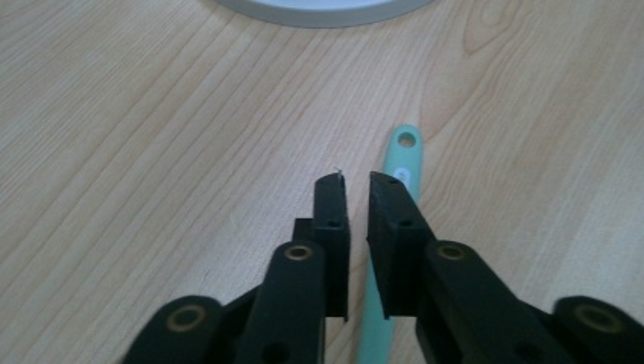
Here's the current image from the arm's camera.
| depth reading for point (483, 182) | 14.8 cm |
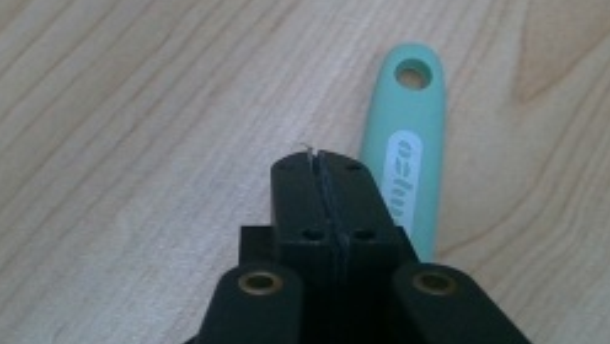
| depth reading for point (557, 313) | 11.3 cm |
